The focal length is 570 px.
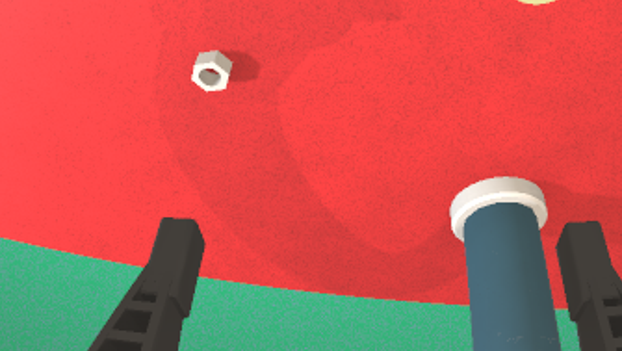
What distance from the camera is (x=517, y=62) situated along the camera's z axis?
14.82 inches

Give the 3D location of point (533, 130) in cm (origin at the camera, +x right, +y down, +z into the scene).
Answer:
(17.9, -3.4, 42.8)

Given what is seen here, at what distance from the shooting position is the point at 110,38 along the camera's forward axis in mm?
393

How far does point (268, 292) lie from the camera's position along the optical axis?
264.2 centimetres

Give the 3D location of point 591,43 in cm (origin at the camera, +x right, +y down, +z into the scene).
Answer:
(19.7, -9.1, 35.6)

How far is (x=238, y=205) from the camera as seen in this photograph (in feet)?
1.764

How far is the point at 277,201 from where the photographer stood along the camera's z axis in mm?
527

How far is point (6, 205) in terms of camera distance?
1.935 ft

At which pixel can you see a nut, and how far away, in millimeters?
(208, 77), 408 millimeters

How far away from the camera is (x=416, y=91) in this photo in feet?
1.337

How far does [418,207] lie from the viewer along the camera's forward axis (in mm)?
517
